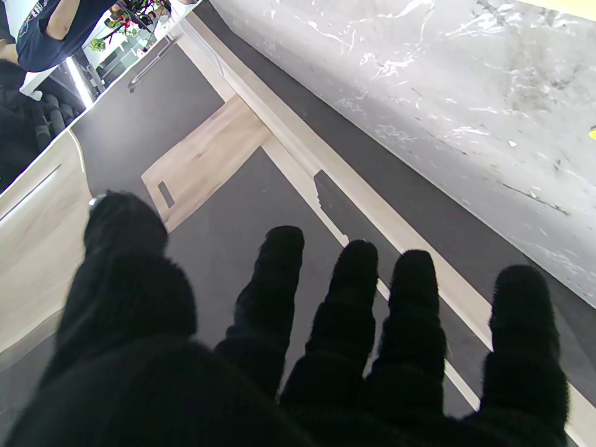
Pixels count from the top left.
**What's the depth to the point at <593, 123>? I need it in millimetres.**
About 184 mm.

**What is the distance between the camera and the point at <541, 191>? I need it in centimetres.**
The depth is 26.6 cm.

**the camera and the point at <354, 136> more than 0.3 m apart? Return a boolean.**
True

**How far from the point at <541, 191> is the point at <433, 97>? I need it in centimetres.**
About 11.2 cm, straight-line.

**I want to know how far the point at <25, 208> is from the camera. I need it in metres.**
Around 0.849 m.

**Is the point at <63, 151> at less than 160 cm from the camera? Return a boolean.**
True

